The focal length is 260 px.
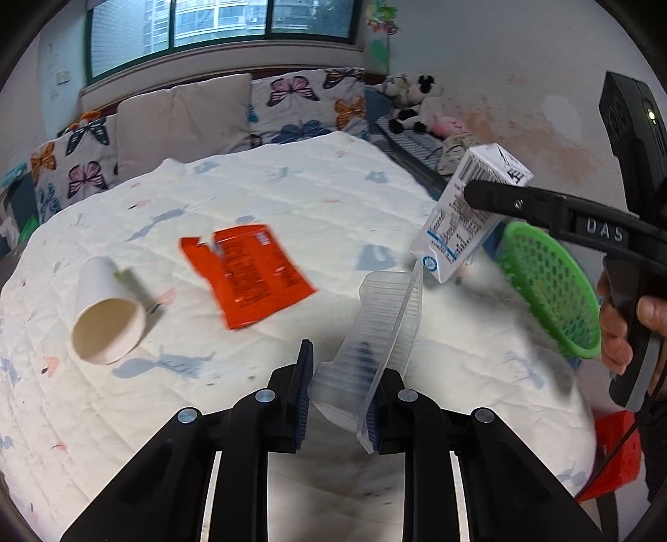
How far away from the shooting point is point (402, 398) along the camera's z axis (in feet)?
0.238

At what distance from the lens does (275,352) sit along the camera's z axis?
0.187 metres

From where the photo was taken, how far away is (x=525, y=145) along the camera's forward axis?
0.707m

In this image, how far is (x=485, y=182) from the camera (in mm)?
121

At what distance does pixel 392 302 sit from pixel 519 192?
0.302 feet

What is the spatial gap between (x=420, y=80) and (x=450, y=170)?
21.03 inches

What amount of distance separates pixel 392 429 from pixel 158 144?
109.0 centimetres

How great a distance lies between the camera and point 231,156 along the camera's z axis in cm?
39.6

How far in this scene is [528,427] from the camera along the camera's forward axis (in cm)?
15.3

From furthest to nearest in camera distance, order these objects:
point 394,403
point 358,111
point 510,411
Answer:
1. point 358,111
2. point 510,411
3. point 394,403

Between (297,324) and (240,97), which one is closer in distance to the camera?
(297,324)

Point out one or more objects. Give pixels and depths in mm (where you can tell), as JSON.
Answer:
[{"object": "clear ribbed plastic tray", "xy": [375, 333]}, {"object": "white quilt", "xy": [292, 192], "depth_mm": 329}, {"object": "orange snack wrapper", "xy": [245, 270], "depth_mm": 214}, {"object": "green mesh basket", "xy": [550, 287]}, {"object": "red stool", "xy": [612, 450]}, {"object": "white paper cup", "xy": [106, 312]}]

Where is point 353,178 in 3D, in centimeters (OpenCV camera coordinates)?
(3.3, -16.2, 37.1)

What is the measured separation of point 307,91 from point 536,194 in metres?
1.075

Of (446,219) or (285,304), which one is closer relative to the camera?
(446,219)

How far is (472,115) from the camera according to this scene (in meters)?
0.881

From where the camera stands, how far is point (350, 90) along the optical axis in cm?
90.9

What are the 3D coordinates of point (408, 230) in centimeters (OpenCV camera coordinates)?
(9.3, -6.5, 29.9)
